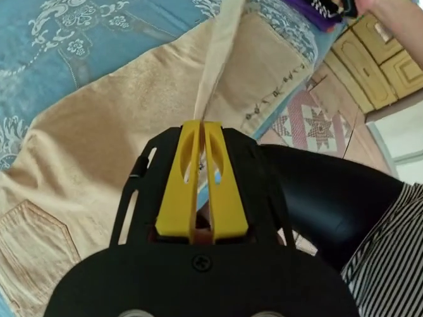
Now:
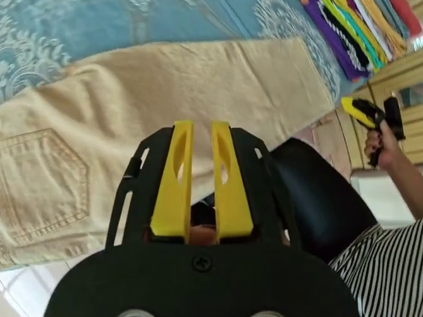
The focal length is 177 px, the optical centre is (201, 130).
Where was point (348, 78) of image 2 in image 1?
[322, 30]
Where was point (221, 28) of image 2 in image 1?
[161, 37]
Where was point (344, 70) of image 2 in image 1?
[315, 24]
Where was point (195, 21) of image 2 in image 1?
[131, 42]
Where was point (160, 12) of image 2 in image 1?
[95, 49]
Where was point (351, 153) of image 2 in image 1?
[358, 99]
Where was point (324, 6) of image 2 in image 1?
out of view
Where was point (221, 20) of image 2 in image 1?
[159, 29]
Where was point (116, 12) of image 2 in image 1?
[56, 67]
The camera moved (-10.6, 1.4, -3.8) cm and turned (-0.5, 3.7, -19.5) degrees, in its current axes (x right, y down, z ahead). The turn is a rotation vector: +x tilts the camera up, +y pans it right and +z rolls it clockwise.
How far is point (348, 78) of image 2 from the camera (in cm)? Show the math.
Match in image 1: (322, 30)
Lens distortion: too large to triangulate
Estimated depth ≈ 69.8 cm
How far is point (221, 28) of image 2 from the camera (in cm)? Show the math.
Match in image 1: (161, 37)
Lens distortion: too large to triangulate
Estimated depth ≈ 47.4 cm
